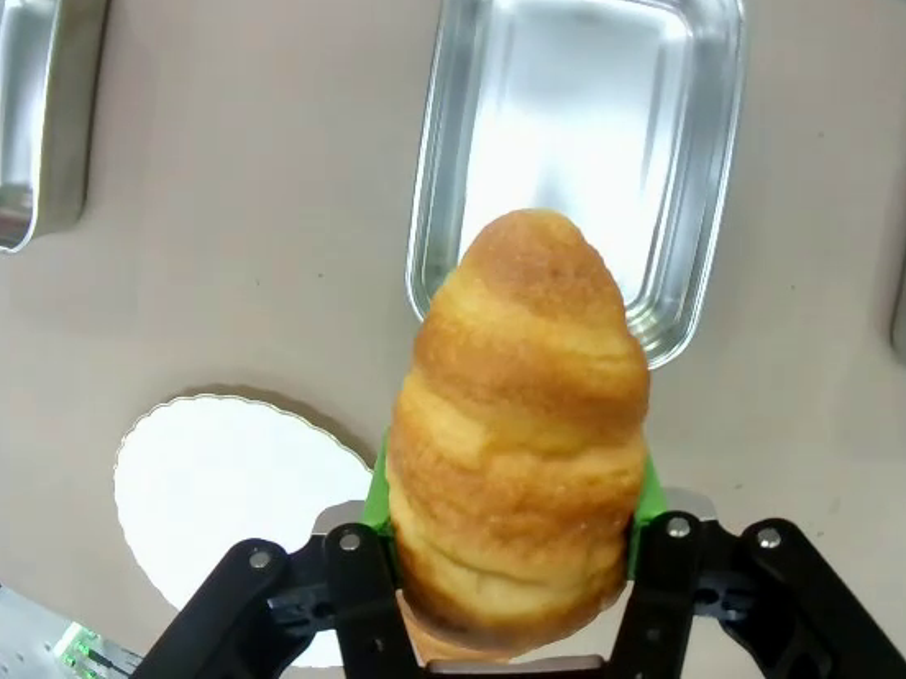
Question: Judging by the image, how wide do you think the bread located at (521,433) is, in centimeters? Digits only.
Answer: 4.6

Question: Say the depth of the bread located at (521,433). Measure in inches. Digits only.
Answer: 3.9

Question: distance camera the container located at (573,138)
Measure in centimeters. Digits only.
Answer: 28.2

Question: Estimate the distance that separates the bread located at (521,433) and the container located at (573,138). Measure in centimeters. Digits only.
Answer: 21.4

